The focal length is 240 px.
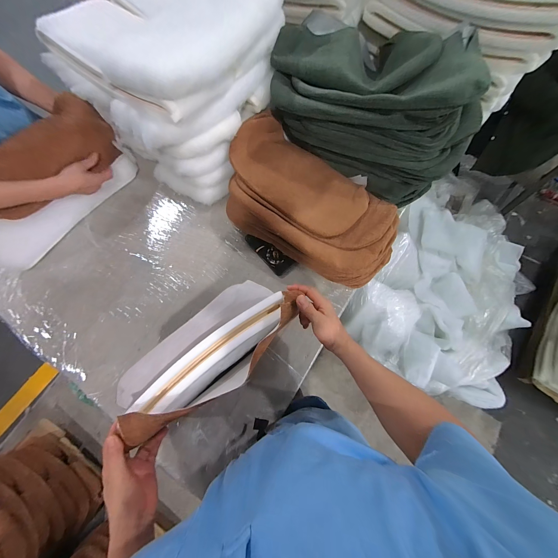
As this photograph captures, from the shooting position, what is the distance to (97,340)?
26.17 inches

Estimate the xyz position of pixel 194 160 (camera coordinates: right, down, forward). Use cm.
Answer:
(-22.4, -31.6, 63.9)

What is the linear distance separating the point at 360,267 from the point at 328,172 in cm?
32.9

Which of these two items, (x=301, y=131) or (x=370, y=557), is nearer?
(x=370, y=557)

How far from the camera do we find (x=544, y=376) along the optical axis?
1152 millimetres

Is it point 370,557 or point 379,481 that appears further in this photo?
point 379,481

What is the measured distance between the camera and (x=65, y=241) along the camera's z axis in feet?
2.47

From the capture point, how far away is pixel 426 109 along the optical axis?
0.52 meters

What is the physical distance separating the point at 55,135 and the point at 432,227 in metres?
1.37

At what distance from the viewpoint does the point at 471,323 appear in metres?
1.07

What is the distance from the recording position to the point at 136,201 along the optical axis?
80.0 cm

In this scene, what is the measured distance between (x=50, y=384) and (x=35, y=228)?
3.821ft

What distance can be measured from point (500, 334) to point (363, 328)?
692mm

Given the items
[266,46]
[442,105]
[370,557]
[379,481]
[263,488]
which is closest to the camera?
[370,557]

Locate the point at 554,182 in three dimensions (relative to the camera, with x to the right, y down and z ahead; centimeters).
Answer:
(172.0, -60.3, 150.1)

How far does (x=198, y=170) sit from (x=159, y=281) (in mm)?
340

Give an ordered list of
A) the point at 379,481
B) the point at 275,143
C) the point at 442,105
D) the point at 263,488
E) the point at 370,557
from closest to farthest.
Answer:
the point at 370,557 → the point at 379,481 → the point at 263,488 → the point at 442,105 → the point at 275,143

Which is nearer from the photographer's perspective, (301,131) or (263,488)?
(263,488)

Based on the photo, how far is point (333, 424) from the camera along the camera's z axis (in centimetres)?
49.9

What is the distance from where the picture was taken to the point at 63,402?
51.48 inches

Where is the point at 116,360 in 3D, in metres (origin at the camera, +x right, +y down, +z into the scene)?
(-0.442, 0.221, 0.653)

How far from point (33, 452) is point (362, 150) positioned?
176.4 centimetres

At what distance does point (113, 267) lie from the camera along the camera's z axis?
2.399ft
